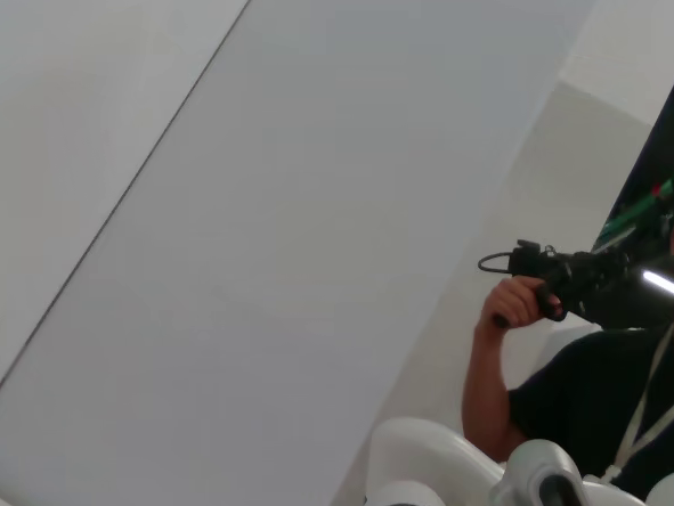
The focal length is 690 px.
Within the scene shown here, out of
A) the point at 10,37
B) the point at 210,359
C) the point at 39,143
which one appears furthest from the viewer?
the point at 210,359

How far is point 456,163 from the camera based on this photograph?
83.7 centimetres

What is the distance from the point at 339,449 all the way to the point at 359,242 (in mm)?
236

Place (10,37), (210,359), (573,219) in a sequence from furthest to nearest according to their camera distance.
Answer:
(573,219) > (210,359) > (10,37)

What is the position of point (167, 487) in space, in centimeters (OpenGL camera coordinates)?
(-18.2, -25.2, -74.7)

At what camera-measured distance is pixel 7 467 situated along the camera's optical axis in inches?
29.03

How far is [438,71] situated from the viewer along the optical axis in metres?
0.854

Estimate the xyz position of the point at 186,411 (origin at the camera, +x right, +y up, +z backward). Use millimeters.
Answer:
(-165, -175, -763)

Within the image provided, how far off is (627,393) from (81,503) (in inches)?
25.73

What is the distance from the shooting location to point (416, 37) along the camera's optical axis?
0.858 metres

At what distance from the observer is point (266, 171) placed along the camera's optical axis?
2.683ft

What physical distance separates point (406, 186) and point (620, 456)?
0.406 m

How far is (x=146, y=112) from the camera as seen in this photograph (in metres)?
0.767

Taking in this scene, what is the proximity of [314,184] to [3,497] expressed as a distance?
18.74 inches

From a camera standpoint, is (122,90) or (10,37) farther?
(122,90)

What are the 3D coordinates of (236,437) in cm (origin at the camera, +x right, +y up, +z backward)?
(-11.0, -20.3, -76.3)

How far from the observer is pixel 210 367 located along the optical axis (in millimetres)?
773

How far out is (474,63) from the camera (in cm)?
85.9

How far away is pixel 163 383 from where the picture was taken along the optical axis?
0.766m

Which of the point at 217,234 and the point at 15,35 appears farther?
the point at 217,234

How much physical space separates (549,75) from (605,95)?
2.099 ft

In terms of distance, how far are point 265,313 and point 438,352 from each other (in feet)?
1.850

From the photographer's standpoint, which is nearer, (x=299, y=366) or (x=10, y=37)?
(x=10, y=37)
